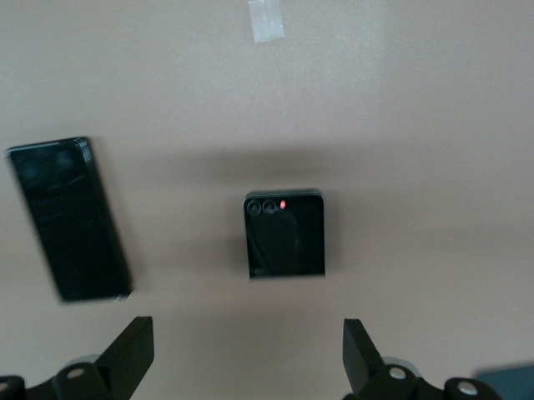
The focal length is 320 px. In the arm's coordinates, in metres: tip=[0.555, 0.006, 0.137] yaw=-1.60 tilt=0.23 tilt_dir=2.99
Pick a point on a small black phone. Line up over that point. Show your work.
Small black phone: at (286, 238)
Spot straight below the gripper: (261, 228)
Gap right in the image: about 0.022 m
Gap up in the image: about -0.010 m
Image right, in the arm's axes = (cos(yaw), sin(yaw)) = (cos(-1.60), sin(-1.60)) = (-0.029, -1.000)
Image up, in the arm's axes = (-sin(yaw), cos(yaw)) = (1.000, -0.029)
Move = gap right * image right + gap up * image up = 0.022 * (-0.029, -1.000) + (-0.010) * (1.000, -0.029) = (-0.011, -0.022) m
Target = tip + move = (0.555, 0.006) + (-0.011, -0.022) = (0.544, -0.016) m
Length of the move = sqrt((-0.011)^2 + (-0.022)^2) = 0.025 m
Lined up to begin with (within 0.02 m)? 0.025 >= 0.02, so no
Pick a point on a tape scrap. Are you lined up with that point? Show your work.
Tape scrap: at (267, 19)
Spot straight below the gripper: (261, 228)
Gap right in the image: about 0.007 m
Gap up in the image: about 0.168 m
Image right, in the arm's axes = (cos(yaw), sin(yaw)) = (cos(-1.60), sin(-1.60)) = (-0.029, -1.000)
Image up, in the arm's axes = (-sin(yaw), cos(yaw)) = (1.000, -0.029)
Move = gap right * image right + gap up * image up = 0.007 * (-0.029, -1.000) + 0.168 * (1.000, -0.029) = (0.168, -0.012) m
Target = tip + move = (0.555, 0.006) + (0.168, -0.012) = (0.723, -0.006) m
Length of the move = sqrt(0.168^2 + (-0.012)^2) = 0.168 m
Lined up (within 0.02 m)? 0.168 >= 0.02, so no
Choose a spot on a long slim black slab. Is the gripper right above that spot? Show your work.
Long slim black slab: at (68, 220)
Spot straight below the gripper: (261, 228)
Gap right in the image: about -0.180 m
Gap up in the image: about 0.005 m
Image right, in the arm's axes = (cos(yaw), sin(yaw)) = (cos(-1.60), sin(-1.60)) = (-0.029, -1.000)
Image up, in the arm's axes = (-sin(yaw), cos(yaw)) = (1.000, -0.029)
Move = gap right * image right + gap up * image up = -0.180 * (-0.029, -1.000) + 0.005 * (1.000, -0.029) = (0.010, 0.180) m
Target = tip + move = (0.555, 0.006) + (0.010, 0.180) = (0.565, 0.186) m
Length of the move = sqrt(0.010^2 + 0.180^2) = 0.180 m
Lined up (within 0.02 m)? 0.180 >= 0.02, so no
